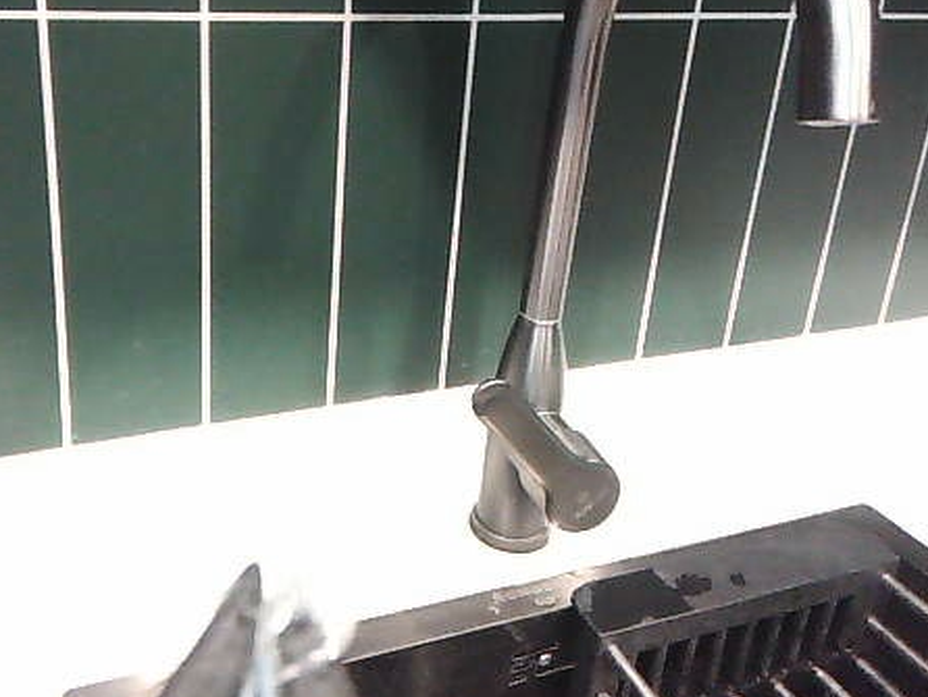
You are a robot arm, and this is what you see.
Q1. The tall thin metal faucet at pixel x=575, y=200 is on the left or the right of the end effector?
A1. right

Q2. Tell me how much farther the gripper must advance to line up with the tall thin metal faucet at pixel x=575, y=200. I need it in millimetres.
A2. 373 mm

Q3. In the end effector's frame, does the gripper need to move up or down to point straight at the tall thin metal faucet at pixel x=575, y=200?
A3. down

